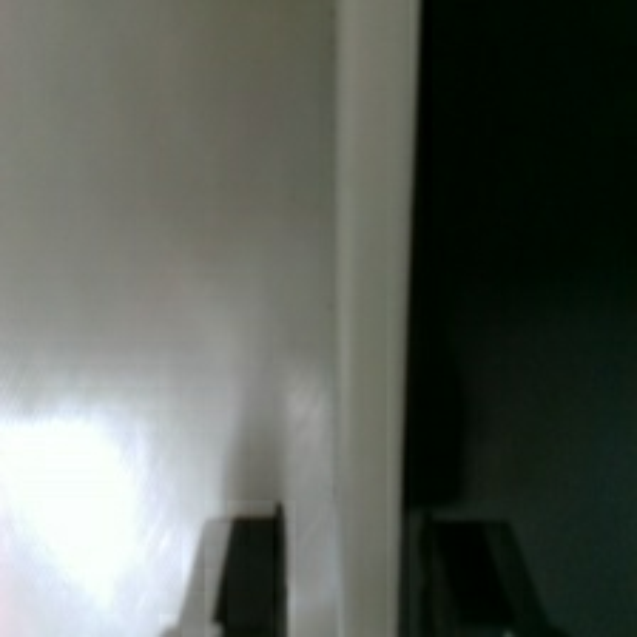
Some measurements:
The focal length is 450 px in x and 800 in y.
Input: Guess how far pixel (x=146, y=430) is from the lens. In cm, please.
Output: 8.8 cm.
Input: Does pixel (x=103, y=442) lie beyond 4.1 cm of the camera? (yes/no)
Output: Yes.
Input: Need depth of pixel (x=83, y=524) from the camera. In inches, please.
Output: 3.6 in.
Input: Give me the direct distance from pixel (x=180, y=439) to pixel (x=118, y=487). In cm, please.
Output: 1.5 cm.
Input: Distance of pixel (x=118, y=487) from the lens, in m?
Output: 0.091 m.
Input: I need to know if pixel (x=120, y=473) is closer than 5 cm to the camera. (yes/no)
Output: No.
